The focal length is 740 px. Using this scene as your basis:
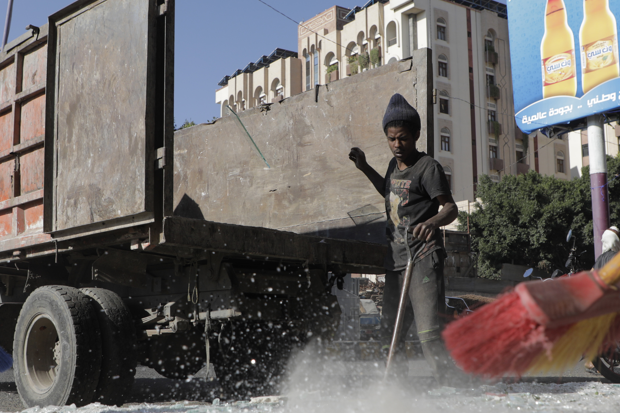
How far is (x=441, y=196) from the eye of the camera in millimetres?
4574

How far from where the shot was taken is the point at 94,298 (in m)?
4.87

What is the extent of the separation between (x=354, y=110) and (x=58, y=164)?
2.24 meters

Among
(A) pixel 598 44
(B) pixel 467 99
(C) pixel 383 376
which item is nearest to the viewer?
(C) pixel 383 376

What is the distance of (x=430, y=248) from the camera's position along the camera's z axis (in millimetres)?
4520

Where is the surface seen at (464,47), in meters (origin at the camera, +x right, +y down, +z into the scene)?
(10.14, -10.54, 49.06)

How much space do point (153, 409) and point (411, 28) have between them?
4663cm

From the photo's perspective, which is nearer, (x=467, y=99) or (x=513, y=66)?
(x=513, y=66)

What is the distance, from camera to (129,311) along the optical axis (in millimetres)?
4862

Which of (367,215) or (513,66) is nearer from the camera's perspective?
(367,215)

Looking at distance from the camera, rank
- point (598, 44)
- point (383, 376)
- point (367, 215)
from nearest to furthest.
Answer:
point (383, 376) < point (367, 215) < point (598, 44)

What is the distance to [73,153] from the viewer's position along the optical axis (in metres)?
4.87

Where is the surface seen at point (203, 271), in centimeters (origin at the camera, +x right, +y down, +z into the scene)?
(-70, 42, 477)

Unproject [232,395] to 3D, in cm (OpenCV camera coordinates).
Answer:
(-55, 133, 523)

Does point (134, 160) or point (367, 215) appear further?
point (367, 215)

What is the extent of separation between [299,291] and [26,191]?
214 centimetres

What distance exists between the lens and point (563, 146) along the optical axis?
2074 inches

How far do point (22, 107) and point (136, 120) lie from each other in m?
1.61

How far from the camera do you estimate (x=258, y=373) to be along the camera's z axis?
535cm

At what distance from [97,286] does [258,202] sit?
63.4 inches

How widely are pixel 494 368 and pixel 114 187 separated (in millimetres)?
2841

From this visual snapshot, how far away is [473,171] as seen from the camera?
157 feet

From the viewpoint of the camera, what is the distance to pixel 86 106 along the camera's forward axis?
4809 mm
